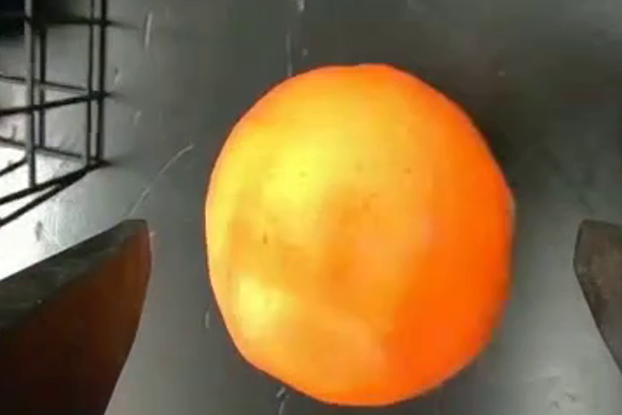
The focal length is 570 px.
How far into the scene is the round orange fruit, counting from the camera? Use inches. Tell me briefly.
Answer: About 3.9 inches from the camera.
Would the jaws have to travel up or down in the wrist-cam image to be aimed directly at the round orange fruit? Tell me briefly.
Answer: Up.
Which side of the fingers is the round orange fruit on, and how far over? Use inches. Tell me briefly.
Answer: Around 0.2 inches left.
